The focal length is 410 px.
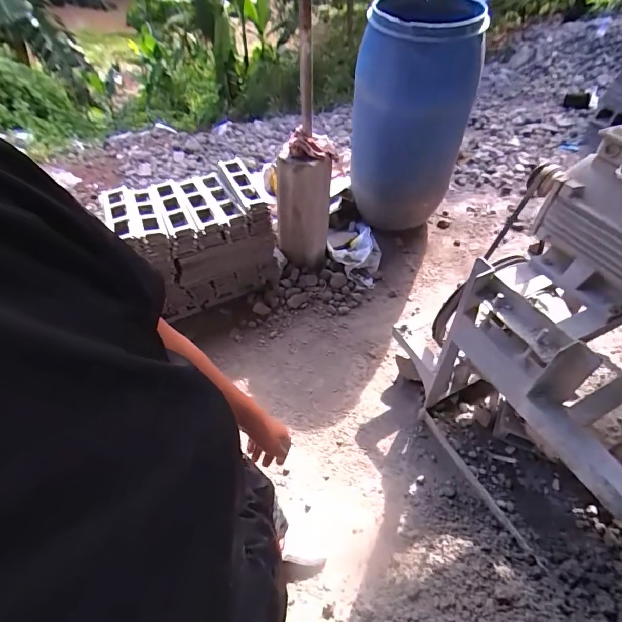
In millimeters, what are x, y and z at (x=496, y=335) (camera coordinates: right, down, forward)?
(457, 59, 1012)

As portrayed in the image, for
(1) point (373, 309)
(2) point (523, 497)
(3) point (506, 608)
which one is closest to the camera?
(3) point (506, 608)

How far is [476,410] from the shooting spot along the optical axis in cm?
151.7

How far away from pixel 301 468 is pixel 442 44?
1535mm

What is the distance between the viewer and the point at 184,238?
1.478m

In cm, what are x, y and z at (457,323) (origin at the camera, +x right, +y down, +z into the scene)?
(39.2, 3.3, 110.3)

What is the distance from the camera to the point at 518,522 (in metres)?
1.258

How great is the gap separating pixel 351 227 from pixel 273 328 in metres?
0.764

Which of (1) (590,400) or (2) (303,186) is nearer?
(1) (590,400)

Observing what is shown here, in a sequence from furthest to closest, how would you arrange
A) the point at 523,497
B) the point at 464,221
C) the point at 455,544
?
the point at 464,221, the point at 523,497, the point at 455,544

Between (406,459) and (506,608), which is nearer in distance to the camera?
(506,608)

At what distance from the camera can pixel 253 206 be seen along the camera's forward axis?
155.9cm

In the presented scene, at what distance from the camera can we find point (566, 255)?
0.947 m

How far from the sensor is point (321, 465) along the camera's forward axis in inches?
55.24

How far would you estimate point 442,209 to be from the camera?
2.319 metres

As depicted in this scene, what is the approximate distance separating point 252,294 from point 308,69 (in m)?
0.933

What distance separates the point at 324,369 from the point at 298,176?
76.4 centimetres

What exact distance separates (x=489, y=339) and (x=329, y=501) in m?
0.736

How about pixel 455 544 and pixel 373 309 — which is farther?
pixel 373 309

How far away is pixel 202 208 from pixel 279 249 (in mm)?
452

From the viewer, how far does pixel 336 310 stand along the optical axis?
186.1 cm

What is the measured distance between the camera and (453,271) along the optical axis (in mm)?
2018

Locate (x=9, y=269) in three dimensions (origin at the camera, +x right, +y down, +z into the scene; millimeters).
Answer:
(-152, -21, 209)
